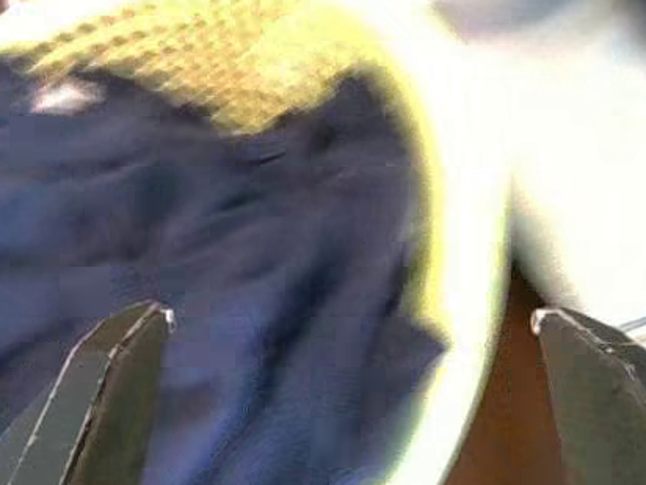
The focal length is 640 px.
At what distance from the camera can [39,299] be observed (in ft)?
0.64

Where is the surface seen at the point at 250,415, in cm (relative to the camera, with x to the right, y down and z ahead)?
(-1.6, 3.7, 14.0)

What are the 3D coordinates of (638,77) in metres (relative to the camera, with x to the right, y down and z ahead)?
(0.113, -0.059, 0.233)

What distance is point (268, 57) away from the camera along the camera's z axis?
277 millimetres

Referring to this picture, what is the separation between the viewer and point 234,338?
0.17 metres

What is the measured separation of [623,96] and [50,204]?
7.77 inches

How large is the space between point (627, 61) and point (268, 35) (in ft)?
0.46

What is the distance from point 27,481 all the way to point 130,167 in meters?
0.17

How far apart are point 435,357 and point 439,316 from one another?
1.5 cm

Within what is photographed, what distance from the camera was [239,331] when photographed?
0.549ft

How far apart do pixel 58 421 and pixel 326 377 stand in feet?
0.26

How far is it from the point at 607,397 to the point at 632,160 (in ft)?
0.44

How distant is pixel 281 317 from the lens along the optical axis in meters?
0.17

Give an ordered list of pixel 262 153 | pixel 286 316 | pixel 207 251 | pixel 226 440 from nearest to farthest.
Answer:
1. pixel 226 440
2. pixel 286 316
3. pixel 207 251
4. pixel 262 153

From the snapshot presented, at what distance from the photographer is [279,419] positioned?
0.14 m

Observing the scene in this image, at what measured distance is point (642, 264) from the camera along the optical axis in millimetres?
182

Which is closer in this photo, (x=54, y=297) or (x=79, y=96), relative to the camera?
(x=54, y=297)

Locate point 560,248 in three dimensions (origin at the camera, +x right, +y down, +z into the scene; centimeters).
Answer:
(7.5, 0.2, 20.6)

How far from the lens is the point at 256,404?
0.467 ft

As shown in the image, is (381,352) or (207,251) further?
(207,251)

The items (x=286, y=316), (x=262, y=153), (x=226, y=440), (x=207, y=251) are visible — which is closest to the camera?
(x=226, y=440)

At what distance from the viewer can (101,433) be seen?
7.6 cm

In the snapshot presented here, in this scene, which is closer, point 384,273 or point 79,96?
point 384,273
